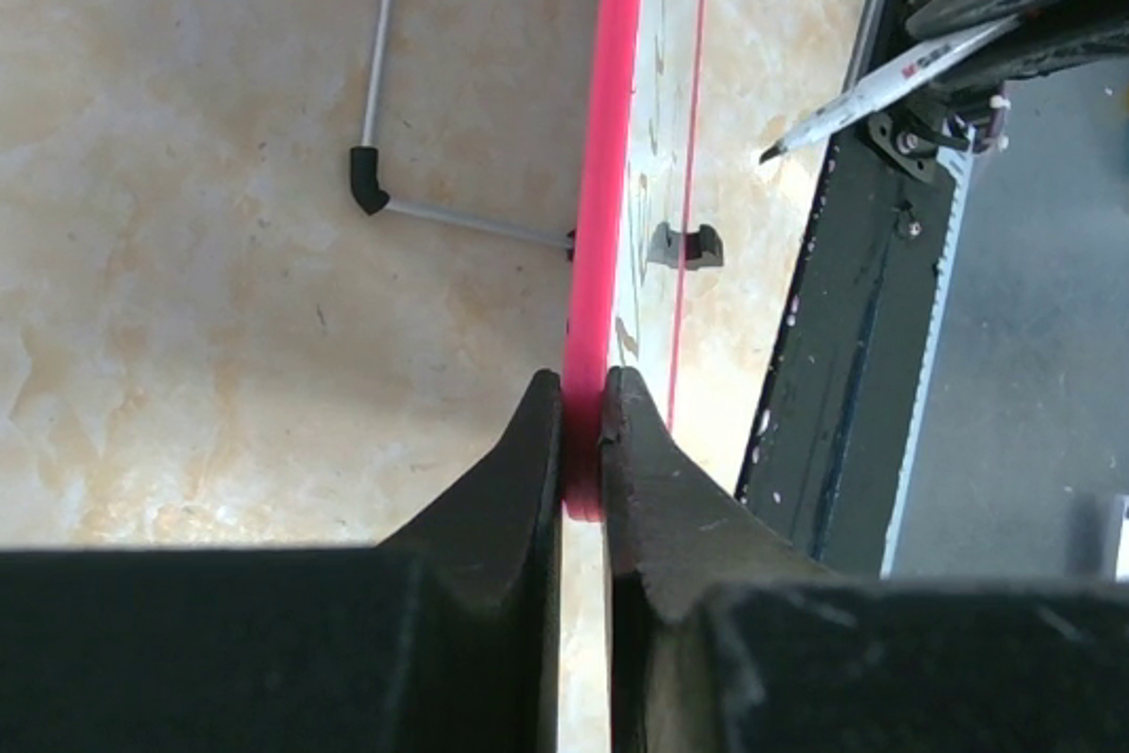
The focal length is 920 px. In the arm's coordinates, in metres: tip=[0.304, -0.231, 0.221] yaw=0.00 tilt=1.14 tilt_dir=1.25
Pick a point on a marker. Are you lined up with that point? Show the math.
Marker: at (918, 66)
Spot straight below the gripper: (247, 412)
Error right in the image ≈ 0.129 m
Error up in the image ≈ 0.096 m
Image right, in the arm's axes = (cos(yaw), sin(yaw)) = (cos(0.00), sin(0.00)) = (1.000, 0.000)
Image up, in the arm's axes = (-sin(yaw), cos(yaw)) = (0.000, 1.000)
Move = error right × image right + error up × image up = 0.129 × (1.000, 0.000) + 0.096 × (0.000, 1.000) = (0.129, 0.096) m
Goal = tip + move = (0.304, -0.231) + (0.129, 0.096) = (0.433, -0.135) m
Distance to move = √(0.129² + 0.096²) = 0.161 m
Lined up (within 0.02 m)? 0.161 ≥ 0.02, so no
